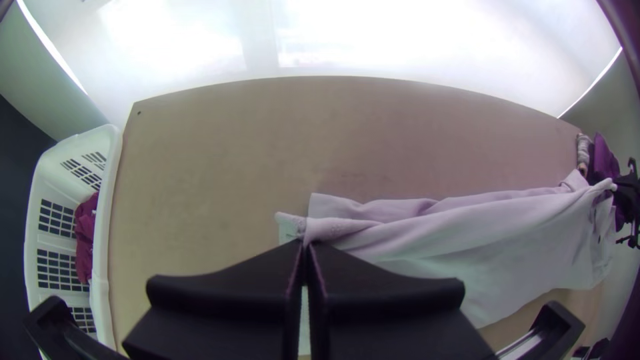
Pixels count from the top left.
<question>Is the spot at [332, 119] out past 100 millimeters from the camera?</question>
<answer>Yes</answer>
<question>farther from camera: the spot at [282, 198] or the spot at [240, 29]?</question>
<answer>The spot at [240, 29]</answer>
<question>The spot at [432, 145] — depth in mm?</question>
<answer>250 millimeters</answer>
